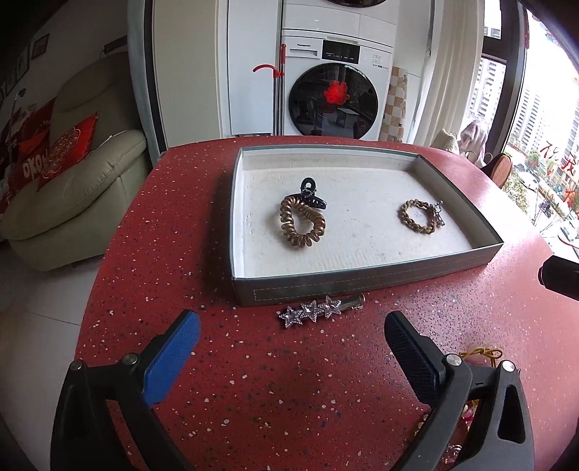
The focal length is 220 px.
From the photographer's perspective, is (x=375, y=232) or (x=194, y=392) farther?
(x=375, y=232)

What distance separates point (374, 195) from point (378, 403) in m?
0.231

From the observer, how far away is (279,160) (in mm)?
292

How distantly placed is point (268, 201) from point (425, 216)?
19.1 centimetres

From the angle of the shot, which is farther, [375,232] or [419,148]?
[419,148]

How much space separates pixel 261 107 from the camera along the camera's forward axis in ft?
3.305

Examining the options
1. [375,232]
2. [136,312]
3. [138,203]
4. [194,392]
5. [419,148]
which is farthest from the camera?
[419,148]

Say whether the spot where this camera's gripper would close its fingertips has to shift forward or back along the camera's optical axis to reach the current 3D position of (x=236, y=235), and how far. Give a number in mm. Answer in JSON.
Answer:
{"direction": "forward", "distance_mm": 45}

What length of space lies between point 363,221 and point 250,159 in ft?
0.560

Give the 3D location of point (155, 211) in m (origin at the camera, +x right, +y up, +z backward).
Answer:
(-0.170, 0.045, -0.238)

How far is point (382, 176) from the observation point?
0.991 ft

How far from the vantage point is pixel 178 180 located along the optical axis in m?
0.287

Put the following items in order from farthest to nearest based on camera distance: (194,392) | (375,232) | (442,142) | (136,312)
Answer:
(442,142) > (375,232) > (136,312) > (194,392)

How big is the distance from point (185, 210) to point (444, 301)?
289 millimetres

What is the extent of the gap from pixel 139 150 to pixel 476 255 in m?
1.074

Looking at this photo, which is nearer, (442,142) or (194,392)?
(194,392)

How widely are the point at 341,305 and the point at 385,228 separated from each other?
11.0 centimetres

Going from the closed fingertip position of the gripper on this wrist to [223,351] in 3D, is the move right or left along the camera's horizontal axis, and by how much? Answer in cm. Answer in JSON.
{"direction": "left", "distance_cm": 4.6}

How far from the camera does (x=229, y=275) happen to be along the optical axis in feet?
0.591

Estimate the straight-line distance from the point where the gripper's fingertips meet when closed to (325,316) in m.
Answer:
0.034

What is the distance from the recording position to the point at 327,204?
0.244 metres

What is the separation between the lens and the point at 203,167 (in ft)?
1.020

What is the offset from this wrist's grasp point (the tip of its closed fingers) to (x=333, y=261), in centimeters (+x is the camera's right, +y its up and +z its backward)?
(3.6, 2.3, -5.9)

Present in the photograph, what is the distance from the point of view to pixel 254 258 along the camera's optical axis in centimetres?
19.0

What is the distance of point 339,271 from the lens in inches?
5.57

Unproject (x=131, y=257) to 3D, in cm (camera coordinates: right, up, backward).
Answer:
(-16.6, -1.0, -18.8)

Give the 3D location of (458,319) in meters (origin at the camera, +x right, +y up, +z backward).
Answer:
(0.150, -0.064, -0.153)
